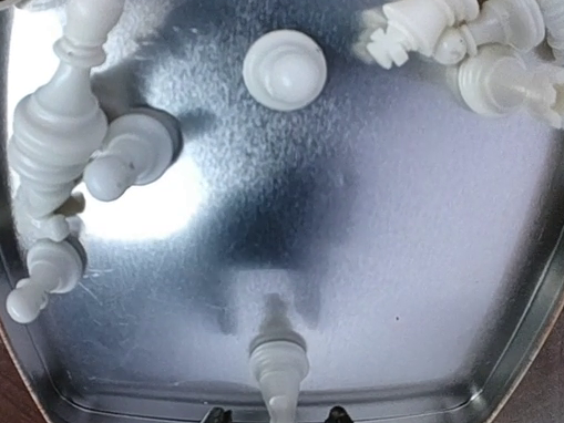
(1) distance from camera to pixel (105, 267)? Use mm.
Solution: 89 mm.
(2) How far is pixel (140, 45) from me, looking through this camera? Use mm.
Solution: 67 mm.
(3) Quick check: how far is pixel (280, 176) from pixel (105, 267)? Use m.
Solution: 0.051 m.
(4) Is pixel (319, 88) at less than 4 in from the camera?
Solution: Yes.
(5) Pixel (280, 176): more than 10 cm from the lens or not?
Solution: No.
